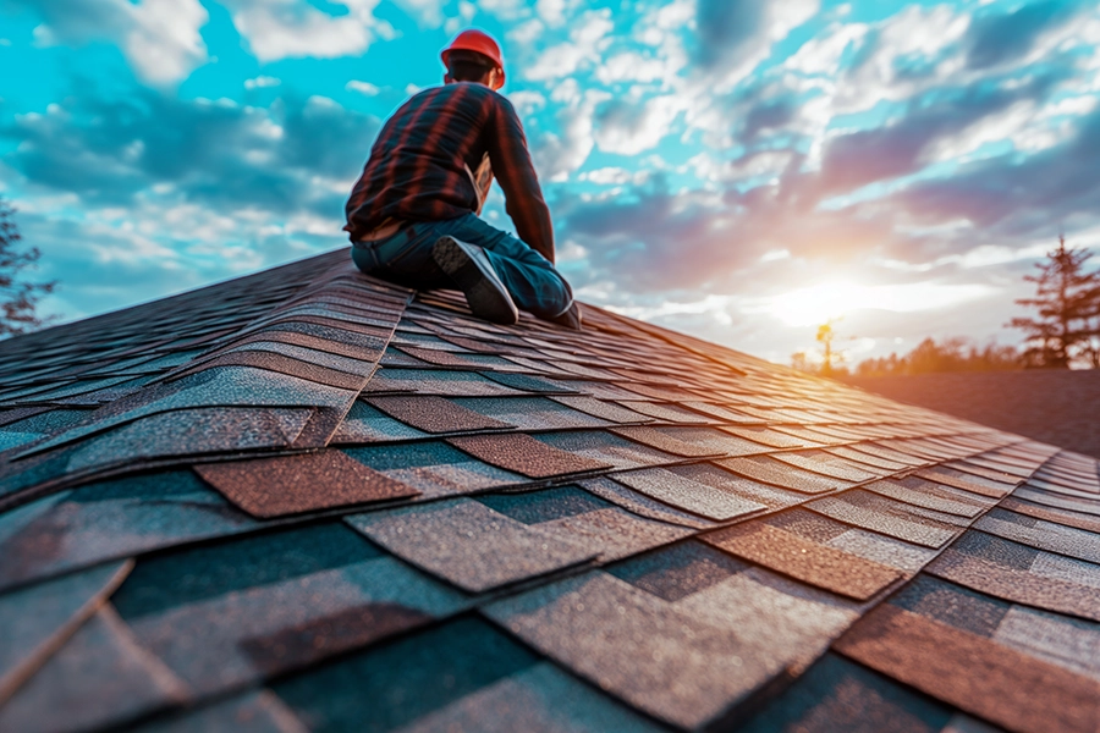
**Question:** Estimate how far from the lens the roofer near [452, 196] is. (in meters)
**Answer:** 1.88 m.

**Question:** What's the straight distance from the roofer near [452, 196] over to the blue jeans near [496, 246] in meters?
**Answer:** 0.19 m.

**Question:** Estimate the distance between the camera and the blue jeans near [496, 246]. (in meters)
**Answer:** 1.94 m.

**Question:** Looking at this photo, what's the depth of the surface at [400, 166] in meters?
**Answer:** 1.86 m.

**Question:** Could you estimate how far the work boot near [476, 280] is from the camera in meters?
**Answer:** 1.78 m.

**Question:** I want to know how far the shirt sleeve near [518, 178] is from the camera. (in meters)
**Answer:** 1.97 m.

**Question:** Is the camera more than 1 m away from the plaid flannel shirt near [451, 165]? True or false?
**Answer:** True.

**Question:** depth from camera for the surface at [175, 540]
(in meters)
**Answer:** 0.66 m.

